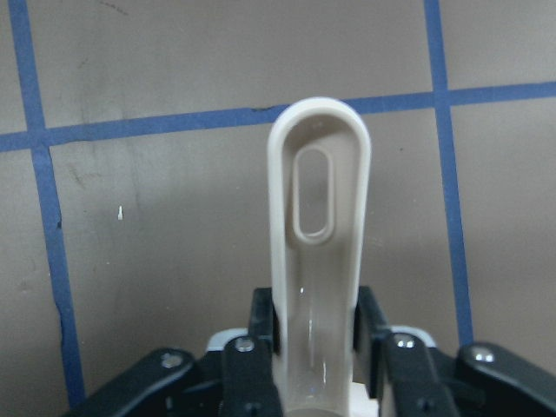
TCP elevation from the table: 8.6 centimetres
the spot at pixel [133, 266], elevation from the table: 0.0 centimetres
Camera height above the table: 24.2 centimetres
